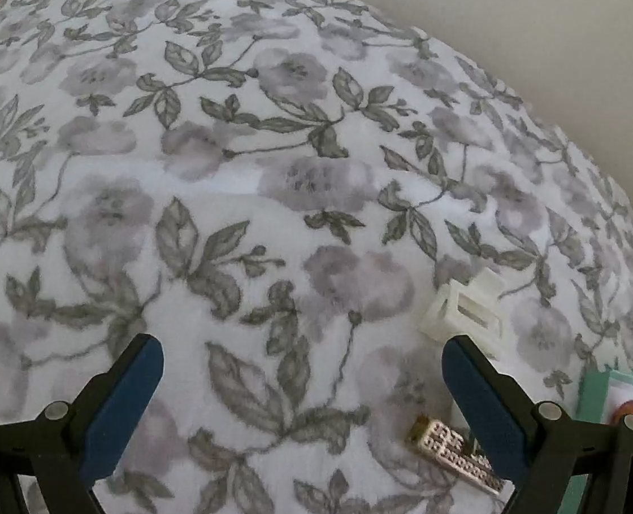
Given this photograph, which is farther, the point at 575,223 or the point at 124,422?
the point at 575,223

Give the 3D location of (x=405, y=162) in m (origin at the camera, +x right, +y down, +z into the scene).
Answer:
(0.067, -0.070, 0.248)

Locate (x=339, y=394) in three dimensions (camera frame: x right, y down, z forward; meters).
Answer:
(0.013, 0.075, 0.179)

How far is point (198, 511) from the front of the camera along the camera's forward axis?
0.453ft

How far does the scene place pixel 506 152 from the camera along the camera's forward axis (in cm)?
28.6

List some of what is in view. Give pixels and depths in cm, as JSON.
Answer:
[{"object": "floral bedspread", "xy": [246, 169], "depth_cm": 20.4}, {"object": "metallic barrette", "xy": [449, 452], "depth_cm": 16.4}]

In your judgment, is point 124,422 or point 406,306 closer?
point 124,422

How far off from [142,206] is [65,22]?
284mm

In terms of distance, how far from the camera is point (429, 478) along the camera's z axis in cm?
17.0

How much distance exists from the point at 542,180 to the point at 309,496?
33.2 cm

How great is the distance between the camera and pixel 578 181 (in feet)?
1.006

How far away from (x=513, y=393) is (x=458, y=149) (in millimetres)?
238

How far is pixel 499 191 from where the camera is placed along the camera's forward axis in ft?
0.829

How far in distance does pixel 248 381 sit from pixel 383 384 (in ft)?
0.247

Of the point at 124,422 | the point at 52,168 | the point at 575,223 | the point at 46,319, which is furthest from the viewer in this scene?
the point at 575,223

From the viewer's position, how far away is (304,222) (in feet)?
0.693

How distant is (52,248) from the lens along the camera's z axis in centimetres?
16.7

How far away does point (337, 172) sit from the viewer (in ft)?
0.703
